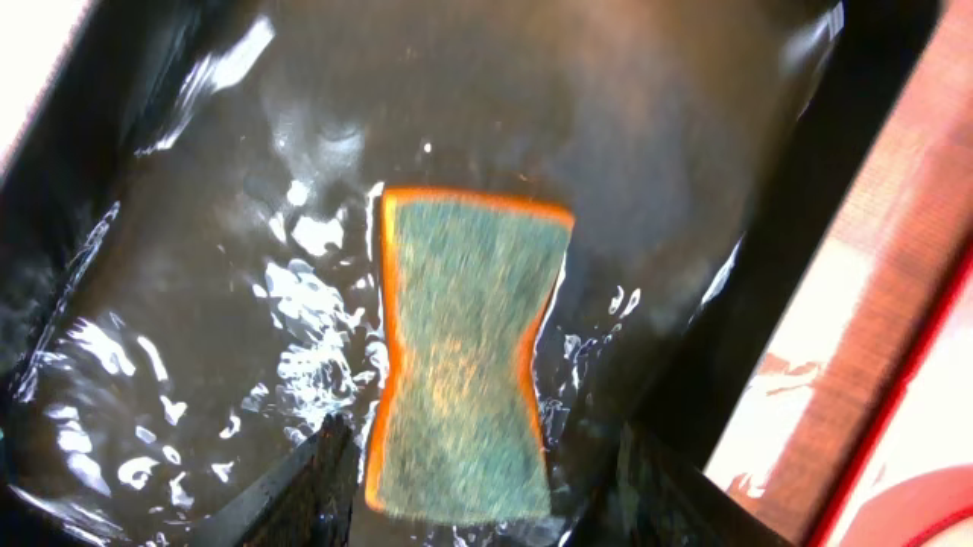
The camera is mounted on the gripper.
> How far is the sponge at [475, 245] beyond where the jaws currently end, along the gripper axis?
Roughly 2.4 in ahead of the tips.
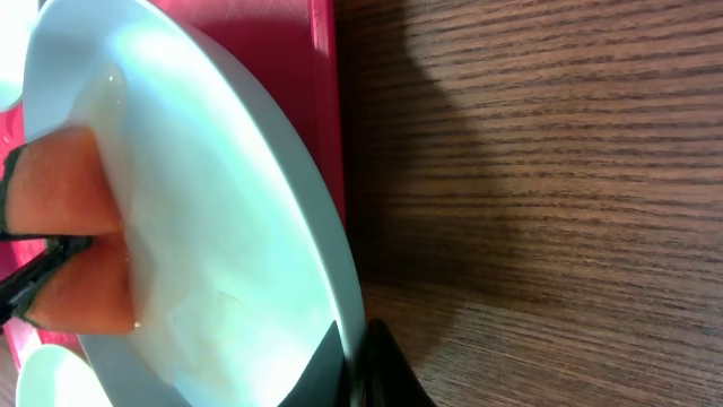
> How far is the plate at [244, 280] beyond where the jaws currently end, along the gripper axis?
Roughly 1.2 in ahead of the tips.
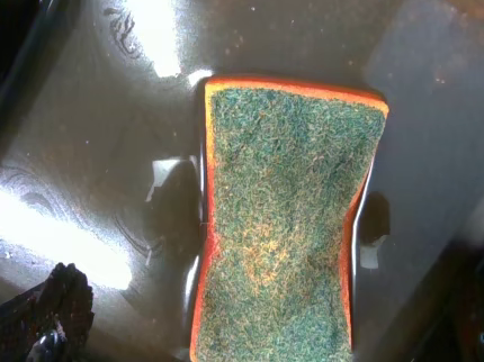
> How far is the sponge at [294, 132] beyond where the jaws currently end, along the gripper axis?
Roughly 1.4 in ahead of the tips.
